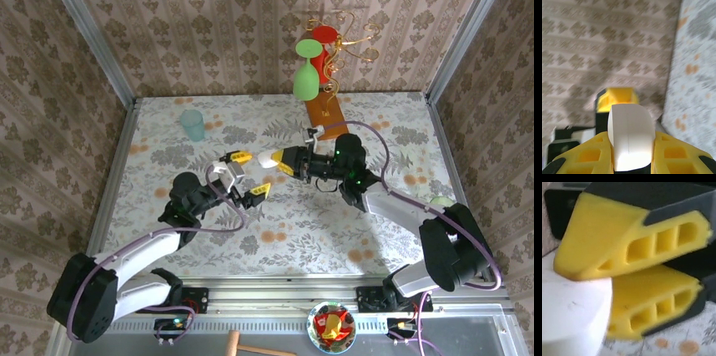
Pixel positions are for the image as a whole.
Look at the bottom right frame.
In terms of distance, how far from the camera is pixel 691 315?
0.167 m

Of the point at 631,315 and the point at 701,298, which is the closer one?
the point at 631,315

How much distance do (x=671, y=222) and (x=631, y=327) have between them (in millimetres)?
52

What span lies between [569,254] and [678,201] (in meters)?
0.046

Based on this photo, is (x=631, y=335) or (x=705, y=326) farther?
(x=705, y=326)

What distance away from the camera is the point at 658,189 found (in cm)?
13.2

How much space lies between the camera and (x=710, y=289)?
0.162 meters

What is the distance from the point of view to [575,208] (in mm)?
130

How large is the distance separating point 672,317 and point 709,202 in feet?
0.188

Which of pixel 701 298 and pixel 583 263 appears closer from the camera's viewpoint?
pixel 583 263

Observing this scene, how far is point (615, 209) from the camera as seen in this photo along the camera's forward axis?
12.1 cm

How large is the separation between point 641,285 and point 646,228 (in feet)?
0.121

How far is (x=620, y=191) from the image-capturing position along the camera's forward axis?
0.132 m

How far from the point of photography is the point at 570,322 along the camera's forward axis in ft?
0.325

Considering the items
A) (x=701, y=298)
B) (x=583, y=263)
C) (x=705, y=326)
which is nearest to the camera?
(x=583, y=263)

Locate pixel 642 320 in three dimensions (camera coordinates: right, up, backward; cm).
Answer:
(0.6, -2.4, -14.9)

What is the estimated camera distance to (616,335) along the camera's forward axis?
142 millimetres

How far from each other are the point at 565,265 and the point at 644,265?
0.032 metres

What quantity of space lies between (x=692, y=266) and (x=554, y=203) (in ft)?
0.337

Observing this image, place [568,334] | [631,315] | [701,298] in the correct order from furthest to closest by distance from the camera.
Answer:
1. [701,298]
2. [631,315]
3. [568,334]

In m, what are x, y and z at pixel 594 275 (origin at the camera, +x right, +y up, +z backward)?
(-0.013, -0.002, -0.118)

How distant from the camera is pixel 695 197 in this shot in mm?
126

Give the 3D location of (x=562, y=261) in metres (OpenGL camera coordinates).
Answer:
(-0.026, 0.003, -0.122)
